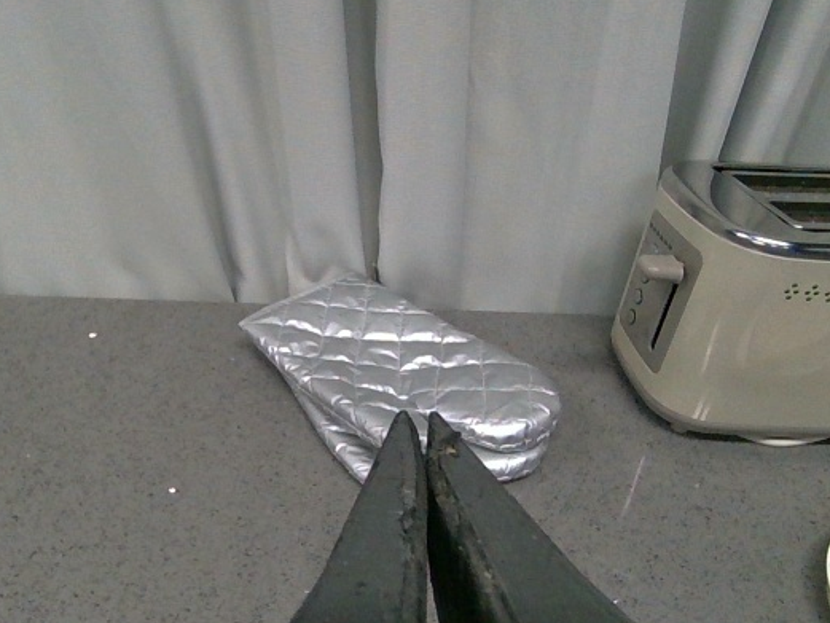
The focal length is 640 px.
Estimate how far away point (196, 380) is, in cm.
56.9
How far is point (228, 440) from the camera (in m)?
0.505
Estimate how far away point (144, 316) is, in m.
0.655
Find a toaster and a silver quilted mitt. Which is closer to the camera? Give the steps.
Toaster: pixel (736, 325), depth ≈ 45.9 cm
Silver quilted mitt: pixel (360, 357), depth ≈ 55.3 cm
Depths: 45.9 < 55.3
Closer to the camera: toaster
